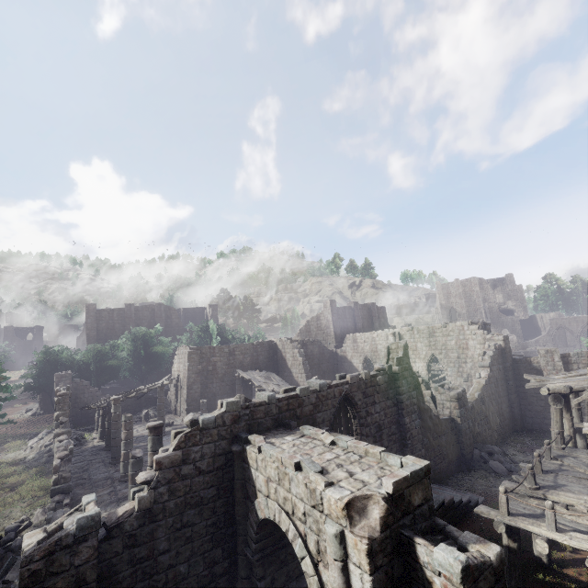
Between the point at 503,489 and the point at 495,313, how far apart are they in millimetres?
76698

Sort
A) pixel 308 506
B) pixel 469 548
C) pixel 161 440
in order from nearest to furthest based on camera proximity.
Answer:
pixel 469 548 → pixel 308 506 → pixel 161 440

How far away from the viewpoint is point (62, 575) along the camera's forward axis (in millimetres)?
6398

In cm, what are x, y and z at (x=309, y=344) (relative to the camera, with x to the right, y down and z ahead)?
(194, 642, 3769)

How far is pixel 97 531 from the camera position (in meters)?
6.89

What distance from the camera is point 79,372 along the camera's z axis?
1355 inches

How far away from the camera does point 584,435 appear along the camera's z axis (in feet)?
52.1

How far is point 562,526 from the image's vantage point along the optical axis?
27.2 ft

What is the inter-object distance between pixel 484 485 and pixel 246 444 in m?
14.1

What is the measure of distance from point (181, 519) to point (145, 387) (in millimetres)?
17630

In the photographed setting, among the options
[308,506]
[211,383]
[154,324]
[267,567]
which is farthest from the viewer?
[154,324]

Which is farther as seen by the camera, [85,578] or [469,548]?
[85,578]

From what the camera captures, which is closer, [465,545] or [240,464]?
[465,545]

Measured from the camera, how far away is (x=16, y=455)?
2283cm

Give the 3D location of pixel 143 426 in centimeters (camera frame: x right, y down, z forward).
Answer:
(-1392, 1231, 2725)

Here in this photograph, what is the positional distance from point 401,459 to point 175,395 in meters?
29.6

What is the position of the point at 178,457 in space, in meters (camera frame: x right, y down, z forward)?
(-3.33, 4.73, 8.48)

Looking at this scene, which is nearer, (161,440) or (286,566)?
(286,566)

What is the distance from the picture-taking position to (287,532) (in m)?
6.88

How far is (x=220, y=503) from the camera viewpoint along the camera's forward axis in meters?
8.95

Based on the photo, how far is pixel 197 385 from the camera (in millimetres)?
27953

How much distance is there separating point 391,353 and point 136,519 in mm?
13408

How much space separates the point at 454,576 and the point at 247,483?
5.89m
